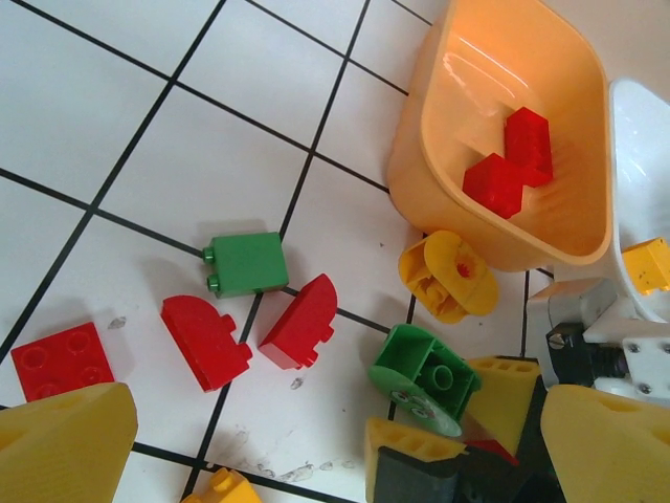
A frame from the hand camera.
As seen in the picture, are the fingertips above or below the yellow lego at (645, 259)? below
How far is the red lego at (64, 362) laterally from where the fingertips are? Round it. left: 5 inches
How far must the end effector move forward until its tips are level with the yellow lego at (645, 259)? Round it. 10 inches
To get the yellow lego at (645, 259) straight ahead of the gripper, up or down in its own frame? down
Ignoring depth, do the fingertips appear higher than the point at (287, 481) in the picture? yes
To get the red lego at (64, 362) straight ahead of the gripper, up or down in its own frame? down
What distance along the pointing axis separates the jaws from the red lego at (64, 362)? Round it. 3 inches
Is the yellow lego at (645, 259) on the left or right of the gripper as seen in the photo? right
